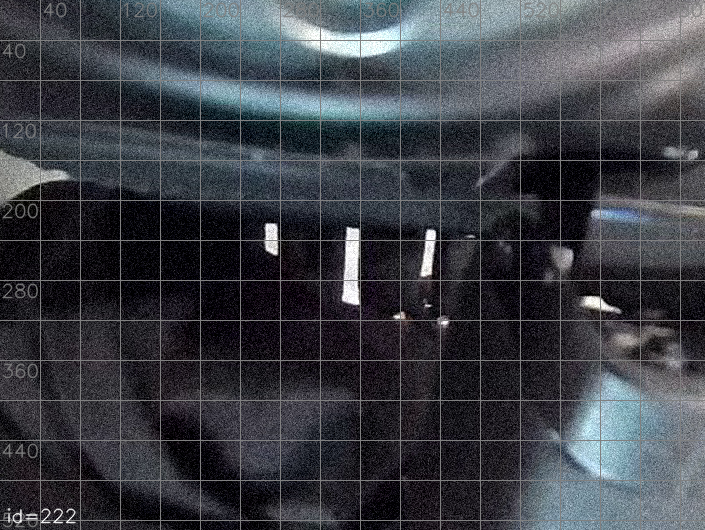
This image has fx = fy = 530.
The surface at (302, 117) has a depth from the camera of 2.1 inches.
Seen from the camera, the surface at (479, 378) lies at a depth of 2.3 inches.
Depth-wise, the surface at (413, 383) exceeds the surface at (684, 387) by 1.8 inches.
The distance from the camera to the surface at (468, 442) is 2.3 inches.
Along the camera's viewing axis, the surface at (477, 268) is 2.4 inches out.
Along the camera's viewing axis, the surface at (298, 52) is 2.0 inches out.
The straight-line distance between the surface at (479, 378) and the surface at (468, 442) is 0.3 inches.
